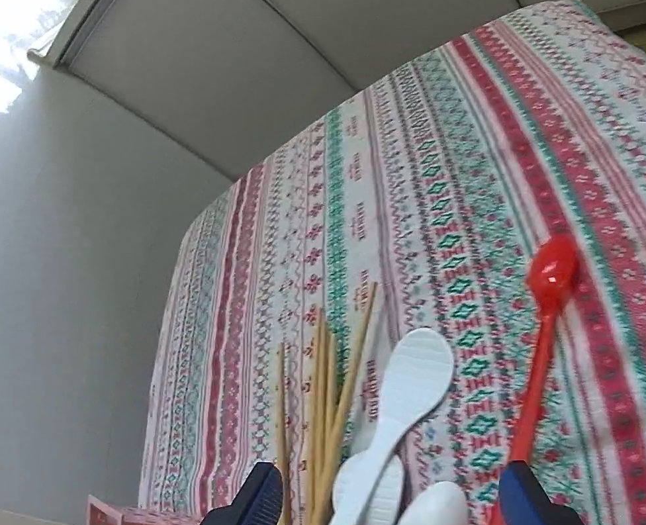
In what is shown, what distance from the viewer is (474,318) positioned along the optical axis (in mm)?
230

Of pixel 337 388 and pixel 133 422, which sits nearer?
pixel 337 388

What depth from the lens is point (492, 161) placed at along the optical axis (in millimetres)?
285

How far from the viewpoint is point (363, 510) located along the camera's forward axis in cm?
20.1

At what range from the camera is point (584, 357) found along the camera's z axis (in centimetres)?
17.3

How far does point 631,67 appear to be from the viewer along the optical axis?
0.24m

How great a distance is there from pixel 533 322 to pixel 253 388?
0.23 metres

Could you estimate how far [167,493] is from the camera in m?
0.34

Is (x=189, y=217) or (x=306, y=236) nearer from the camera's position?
(x=306, y=236)

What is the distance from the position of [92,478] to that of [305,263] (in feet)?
1.62

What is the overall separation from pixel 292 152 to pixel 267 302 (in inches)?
8.52

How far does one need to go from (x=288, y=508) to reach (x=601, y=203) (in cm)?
29.0

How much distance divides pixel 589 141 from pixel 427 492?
25.7 cm

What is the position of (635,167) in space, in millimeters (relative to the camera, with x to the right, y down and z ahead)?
(193, -76, 203)

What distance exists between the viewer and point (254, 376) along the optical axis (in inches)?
13.34

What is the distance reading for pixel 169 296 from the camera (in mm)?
551

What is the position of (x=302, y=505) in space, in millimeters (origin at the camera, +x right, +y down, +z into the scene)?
(-19, 159, 238)

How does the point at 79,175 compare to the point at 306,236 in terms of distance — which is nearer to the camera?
the point at 306,236

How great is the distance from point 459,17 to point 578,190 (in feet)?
2.19

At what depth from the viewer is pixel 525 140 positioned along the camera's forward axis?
0.27 meters

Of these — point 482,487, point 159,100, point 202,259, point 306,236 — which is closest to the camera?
point 482,487

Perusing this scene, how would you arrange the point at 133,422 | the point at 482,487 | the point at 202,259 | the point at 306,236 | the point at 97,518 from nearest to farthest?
the point at 482,487
the point at 97,518
the point at 306,236
the point at 202,259
the point at 133,422

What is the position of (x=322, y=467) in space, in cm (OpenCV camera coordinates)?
(-0.3, 13.1, 24.0)
